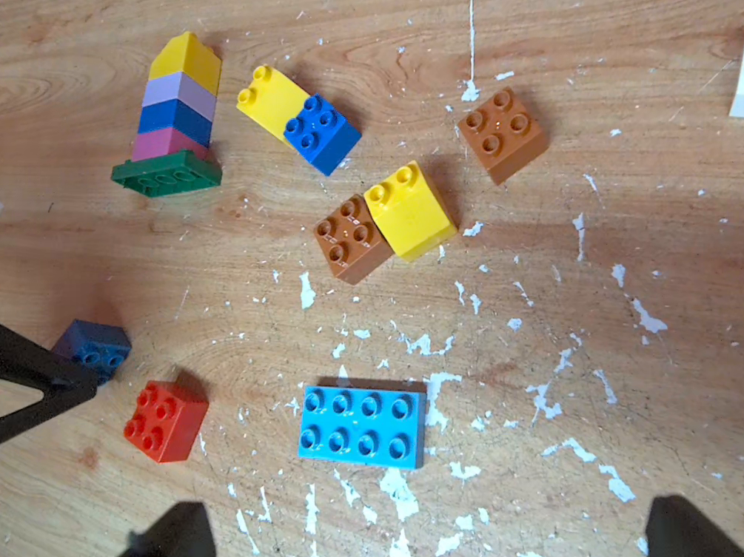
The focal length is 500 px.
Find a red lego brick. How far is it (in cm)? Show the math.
Location: (163, 427)
Endpoints: (136, 409), (196, 436)
Size in the image = sqrt((196 - 136)^2 + (436 - 409)^2) = 66 px
Actual size ≈ 3.6 cm
Depth = focal length * actual size / size in the image = 500 * 3.6 / 66 = 27.3 cm
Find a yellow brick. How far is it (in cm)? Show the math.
Location: (406, 211)
Endpoints: (387, 179), (431, 248)
Size in the image = sqrt((431 - 387)^2 + (248 - 179)^2) = 82 px
Actual size ≈ 3.9 cm
Depth = focal length * actual size / size in the image = 500 * 3.9 / 82 = 23.8 cm
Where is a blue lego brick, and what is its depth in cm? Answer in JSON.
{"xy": [361, 427], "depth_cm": 24.1}
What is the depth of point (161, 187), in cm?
34.7
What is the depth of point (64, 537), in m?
0.301
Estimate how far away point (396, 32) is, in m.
0.317
